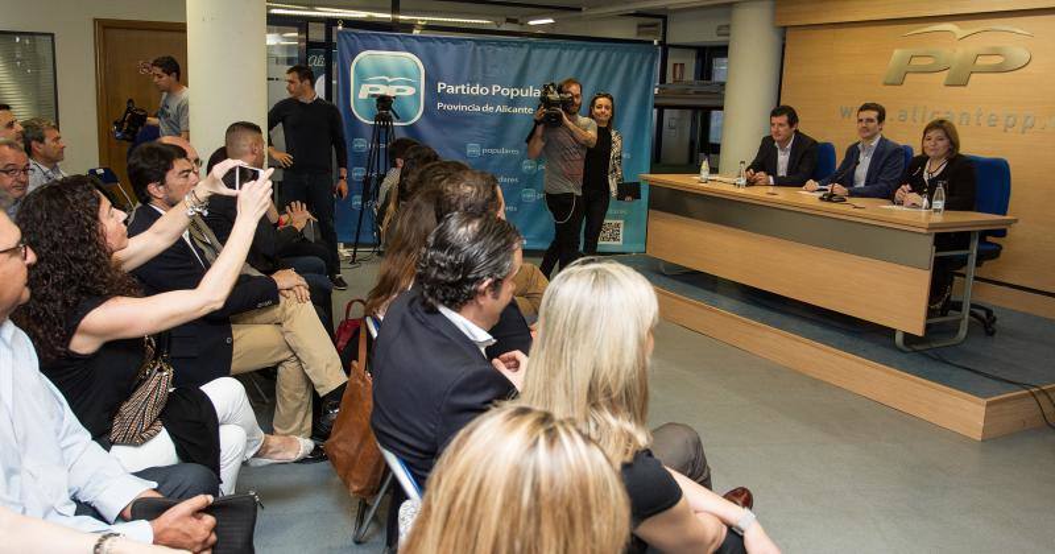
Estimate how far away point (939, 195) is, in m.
4.701
